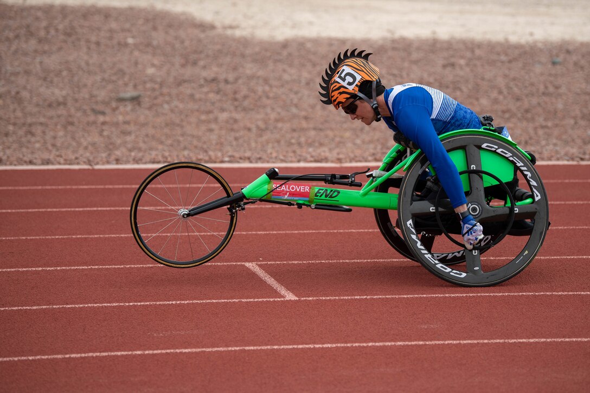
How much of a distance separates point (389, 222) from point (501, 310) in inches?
77.0

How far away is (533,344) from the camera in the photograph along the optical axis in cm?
768

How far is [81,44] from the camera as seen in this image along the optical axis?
33125 mm

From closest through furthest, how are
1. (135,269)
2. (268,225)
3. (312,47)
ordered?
(135,269) → (268,225) → (312,47)

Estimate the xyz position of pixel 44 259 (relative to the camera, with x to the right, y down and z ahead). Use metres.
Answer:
(-2.06, 0.52, 11.06)

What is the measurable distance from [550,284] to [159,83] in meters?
21.0

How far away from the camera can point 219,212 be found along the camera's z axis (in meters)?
14.5

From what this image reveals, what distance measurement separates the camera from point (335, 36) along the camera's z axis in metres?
36.6

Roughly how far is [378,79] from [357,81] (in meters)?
0.23

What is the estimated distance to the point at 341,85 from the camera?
9.06 m

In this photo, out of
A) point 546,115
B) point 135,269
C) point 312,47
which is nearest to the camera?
point 135,269

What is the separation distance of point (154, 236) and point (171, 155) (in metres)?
9.11

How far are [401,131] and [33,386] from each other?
3.48m

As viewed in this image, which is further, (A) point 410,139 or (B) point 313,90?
(B) point 313,90

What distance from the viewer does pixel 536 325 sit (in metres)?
8.17

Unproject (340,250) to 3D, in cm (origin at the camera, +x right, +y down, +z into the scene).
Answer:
(39, 47, 1157)

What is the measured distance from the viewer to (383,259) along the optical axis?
10969 millimetres

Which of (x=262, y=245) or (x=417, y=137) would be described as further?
(x=262, y=245)

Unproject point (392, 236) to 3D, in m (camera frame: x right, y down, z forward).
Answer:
(0.76, 0.31, 10.42)

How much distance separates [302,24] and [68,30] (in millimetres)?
7823

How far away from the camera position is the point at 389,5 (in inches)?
1816

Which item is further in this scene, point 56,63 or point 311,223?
point 56,63

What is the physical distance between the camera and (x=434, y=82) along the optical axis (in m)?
30.4
